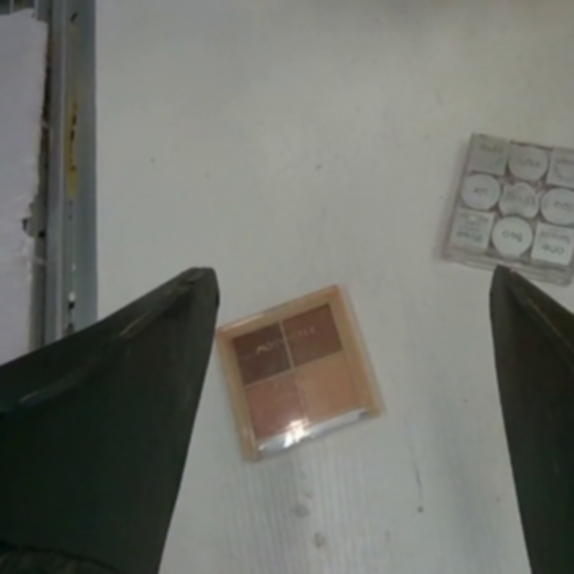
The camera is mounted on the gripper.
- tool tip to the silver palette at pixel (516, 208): 20.5 cm.
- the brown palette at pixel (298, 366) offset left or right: Left 3.5 cm.
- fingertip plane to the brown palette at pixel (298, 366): 6.9 cm.
